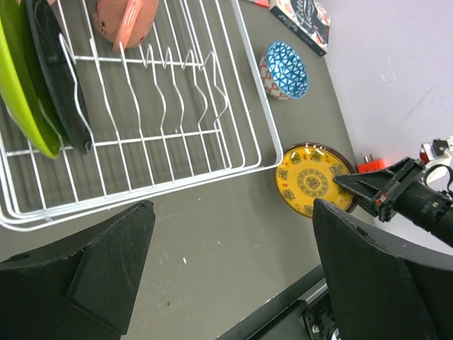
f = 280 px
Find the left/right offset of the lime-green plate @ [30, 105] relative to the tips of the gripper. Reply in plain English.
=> Lining my fingers up with the lime-green plate @ [30, 105] takes a sideways move of 14.7 cm to the left.
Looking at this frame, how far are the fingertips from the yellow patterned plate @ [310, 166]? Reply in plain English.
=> The straight-line distance between the gripper tips and the yellow patterned plate @ [310, 166] is 38.0 cm.
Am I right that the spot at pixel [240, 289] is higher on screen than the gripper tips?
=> No.
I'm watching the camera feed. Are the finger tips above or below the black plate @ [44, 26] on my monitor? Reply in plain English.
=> In the camera image, the finger tips are below the black plate @ [44, 26].
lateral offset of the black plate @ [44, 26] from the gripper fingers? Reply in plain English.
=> To line the gripper up with the black plate @ [44, 26], it needs to move 15.6 cm to the left.
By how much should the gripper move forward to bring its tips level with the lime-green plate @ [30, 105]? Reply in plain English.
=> Ignoring sideways offset, the lime-green plate @ [30, 105] is ahead of the fingertips along the gripper's pointing direction by 8.1 cm.
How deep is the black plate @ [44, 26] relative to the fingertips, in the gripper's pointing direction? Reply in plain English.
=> The forward offset of the black plate @ [44, 26] from the gripper's fingertips along the gripper's axis is 15.4 cm.
